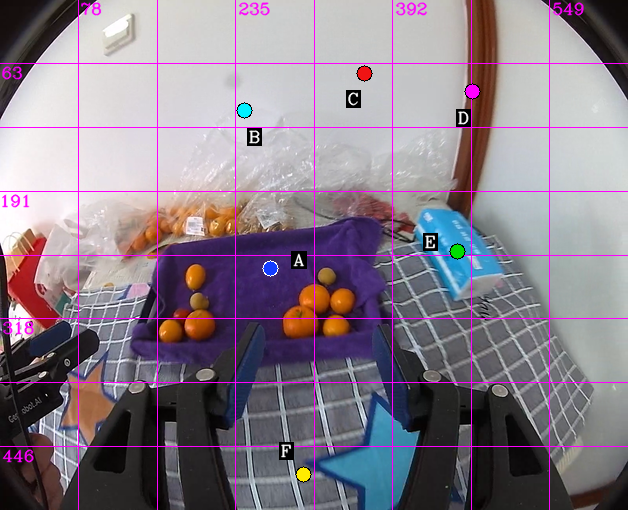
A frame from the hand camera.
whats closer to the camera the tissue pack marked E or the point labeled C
the tissue pack marked E
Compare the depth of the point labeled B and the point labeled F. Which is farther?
the point labeled B
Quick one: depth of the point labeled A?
about 37.8 cm
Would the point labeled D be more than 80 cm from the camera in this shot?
no
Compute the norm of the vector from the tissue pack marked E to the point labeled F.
about 33.9 cm
